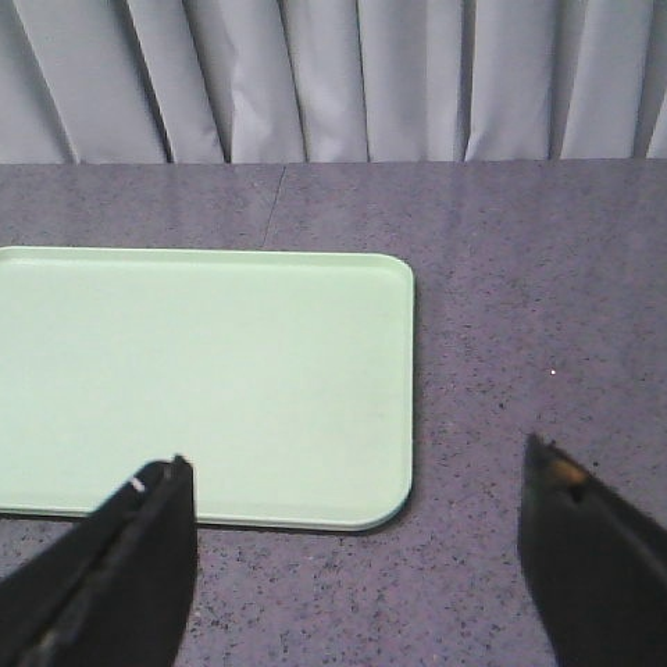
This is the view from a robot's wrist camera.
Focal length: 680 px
Relative to the camera, the green tray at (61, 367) sits at a depth of 0.48 meters.
Measured sideways from the fingers, the position of the green tray is 0.20 meters to the left.
